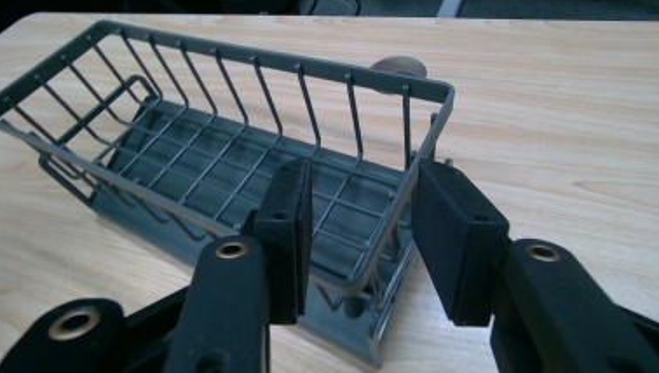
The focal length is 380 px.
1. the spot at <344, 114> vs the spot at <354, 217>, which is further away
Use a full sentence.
Between the spot at <344, 114> and the spot at <354, 217>, the more distant from the lens is the spot at <344, 114>.
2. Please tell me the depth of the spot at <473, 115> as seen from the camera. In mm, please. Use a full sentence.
The spot at <473, 115> has a depth from the camera of 270 millimetres.
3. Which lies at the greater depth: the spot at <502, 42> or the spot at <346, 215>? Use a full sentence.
Between the spot at <502, 42> and the spot at <346, 215>, the greater distance from the camera belongs to the spot at <502, 42>.
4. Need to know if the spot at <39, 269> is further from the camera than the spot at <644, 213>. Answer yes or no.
Yes
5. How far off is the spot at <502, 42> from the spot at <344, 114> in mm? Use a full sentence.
The real-world distance between the spot at <344, 114> and the spot at <502, 42> is approximately 149 millimetres.
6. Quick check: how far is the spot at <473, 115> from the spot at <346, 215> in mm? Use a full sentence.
The 3D distance between the spot at <473, 115> and the spot at <346, 215> comes to 132 millimetres.
